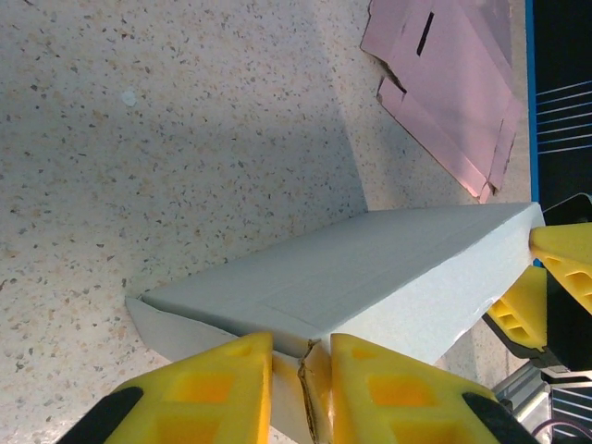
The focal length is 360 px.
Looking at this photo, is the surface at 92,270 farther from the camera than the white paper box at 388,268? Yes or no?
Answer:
yes
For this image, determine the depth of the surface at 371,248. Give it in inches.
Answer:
6.9 inches
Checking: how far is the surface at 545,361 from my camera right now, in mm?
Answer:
219 millimeters
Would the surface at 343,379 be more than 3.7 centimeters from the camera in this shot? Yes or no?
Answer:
yes
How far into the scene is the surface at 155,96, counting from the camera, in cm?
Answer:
19.4 centimeters
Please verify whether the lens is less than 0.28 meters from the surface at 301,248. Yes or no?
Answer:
yes
